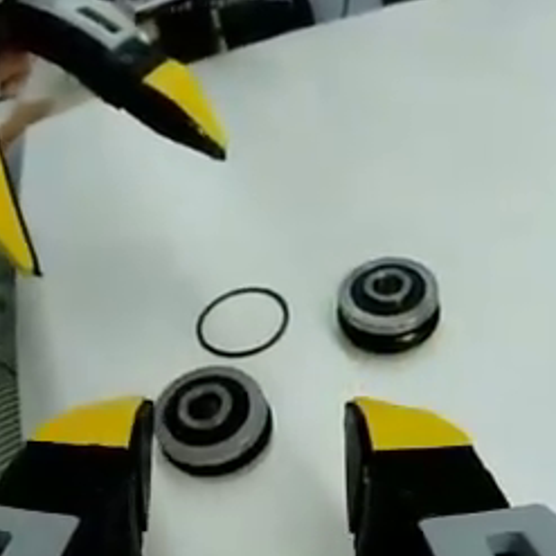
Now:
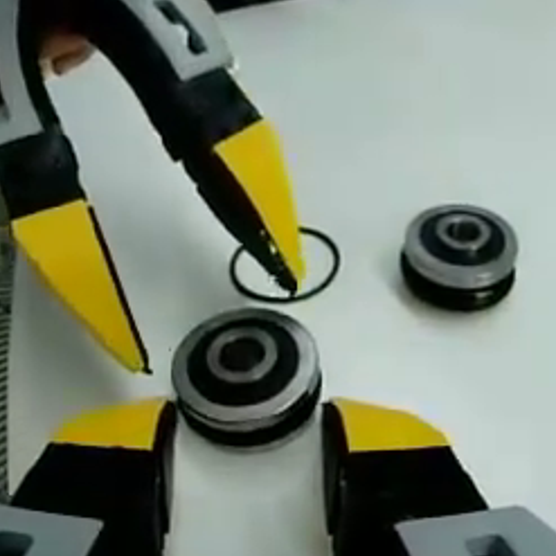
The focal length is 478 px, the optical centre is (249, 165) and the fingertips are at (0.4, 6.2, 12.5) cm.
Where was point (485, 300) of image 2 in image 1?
[411, 341]
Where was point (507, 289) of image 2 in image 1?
[432, 327]
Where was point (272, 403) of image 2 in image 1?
[230, 442]
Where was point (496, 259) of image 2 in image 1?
[418, 305]
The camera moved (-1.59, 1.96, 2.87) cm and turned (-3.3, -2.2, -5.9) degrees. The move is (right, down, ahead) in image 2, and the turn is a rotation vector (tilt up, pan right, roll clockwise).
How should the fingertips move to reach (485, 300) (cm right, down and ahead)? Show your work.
Match in image 1: (411, 341)
Lens distortion: too large to triangulate
Depth by eye ≈ 14.2 cm
Right of the camera ≈ 7.9 cm
Down from the camera ≈ 4.6 cm
From the fingertips = (right, down, depth) - fingertips = (7.9, 4.6, 14.2) - (0.4, 6.2, 12.5) = (7.5, -1.6, 1.7) cm
Would closing now pinch that exact spot? no
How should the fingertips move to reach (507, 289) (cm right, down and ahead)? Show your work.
Match in image 1: (432, 327)
Lens distortion: too large to triangulate
Depth by eye ≈ 14.4 cm
Right of the camera ≈ 8.9 cm
Down from the camera ≈ 4.3 cm
From the fingertips = (right, down, depth) - fingertips = (8.9, 4.3, 14.4) - (0.4, 6.2, 12.5) = (8.5, -1.9, 1.9) cm
Would closing now pinch that exact spot? no
